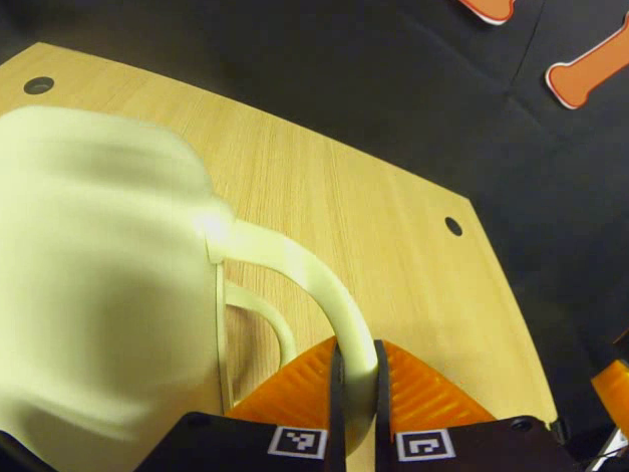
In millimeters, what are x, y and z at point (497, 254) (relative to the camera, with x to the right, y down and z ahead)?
(493, 68, 775)

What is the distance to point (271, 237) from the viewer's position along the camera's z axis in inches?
5.22

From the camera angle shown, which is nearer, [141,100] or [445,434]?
[445,434]

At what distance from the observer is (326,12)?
386mm

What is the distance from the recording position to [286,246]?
0.133 m

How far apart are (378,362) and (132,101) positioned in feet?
1.946

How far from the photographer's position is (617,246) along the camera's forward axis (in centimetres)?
53.5

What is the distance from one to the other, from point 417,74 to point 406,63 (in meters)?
0.036

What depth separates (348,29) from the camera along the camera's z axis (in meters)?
0.416

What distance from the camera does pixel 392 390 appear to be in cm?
10.4

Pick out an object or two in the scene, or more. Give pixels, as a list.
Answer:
- small cream suitcase [63,279]

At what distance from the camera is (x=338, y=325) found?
12.8 centimetres

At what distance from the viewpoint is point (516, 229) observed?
2.303 ft

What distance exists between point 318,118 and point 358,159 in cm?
13.7

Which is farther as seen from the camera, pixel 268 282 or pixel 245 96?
pixel 245 96

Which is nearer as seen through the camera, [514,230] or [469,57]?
[469,57]

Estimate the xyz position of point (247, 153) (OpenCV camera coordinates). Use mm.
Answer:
(-121, -160, 536)

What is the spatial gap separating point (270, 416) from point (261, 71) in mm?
572
